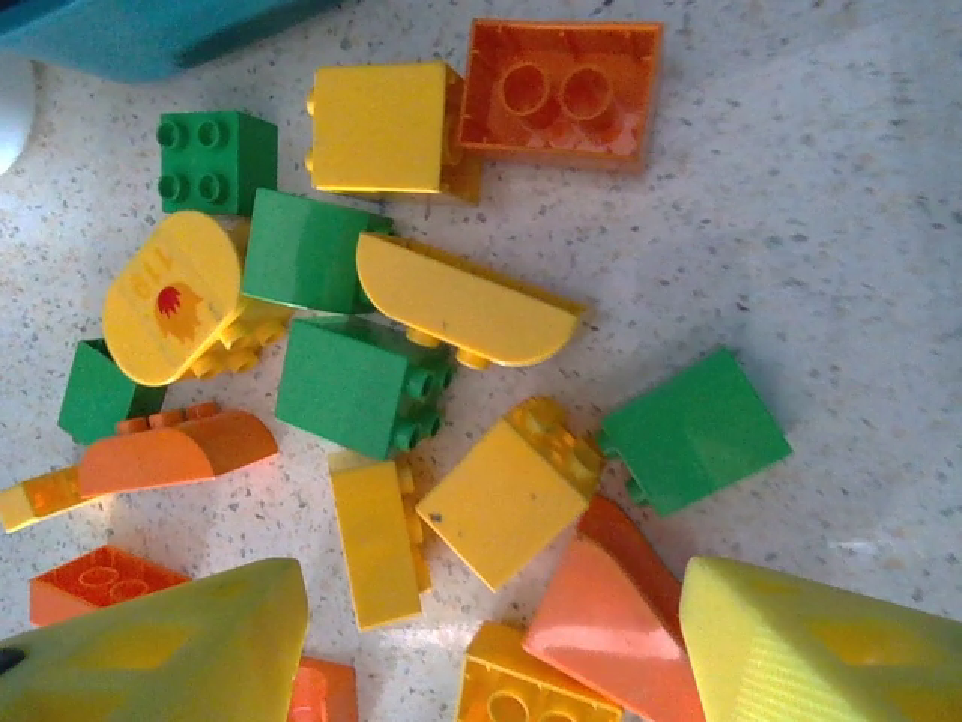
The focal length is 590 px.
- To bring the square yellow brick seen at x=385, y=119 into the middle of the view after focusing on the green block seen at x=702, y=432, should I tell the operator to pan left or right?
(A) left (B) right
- A
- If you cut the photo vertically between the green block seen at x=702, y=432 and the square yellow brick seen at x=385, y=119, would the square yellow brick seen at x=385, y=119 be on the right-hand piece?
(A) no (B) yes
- A
